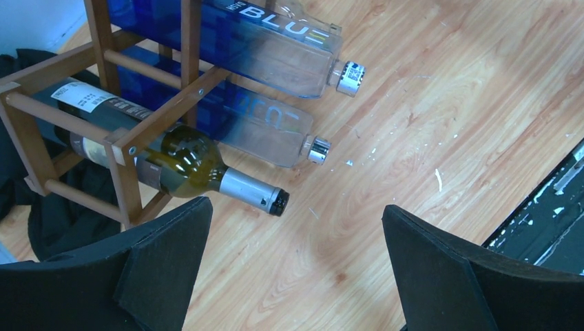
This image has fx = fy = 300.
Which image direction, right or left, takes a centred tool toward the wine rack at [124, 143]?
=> left
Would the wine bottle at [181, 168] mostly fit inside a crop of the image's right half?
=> no
